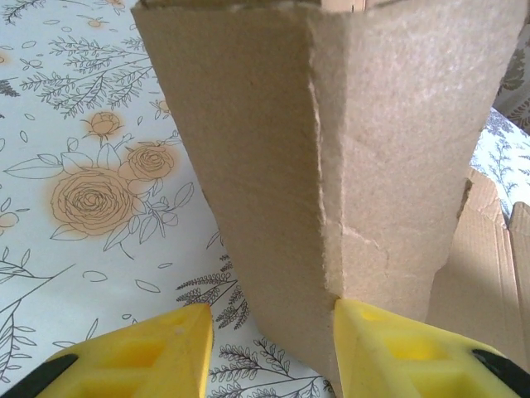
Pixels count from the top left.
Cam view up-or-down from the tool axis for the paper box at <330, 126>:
Up
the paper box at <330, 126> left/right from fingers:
Right 0.4 in
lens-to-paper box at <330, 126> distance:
2.3 in
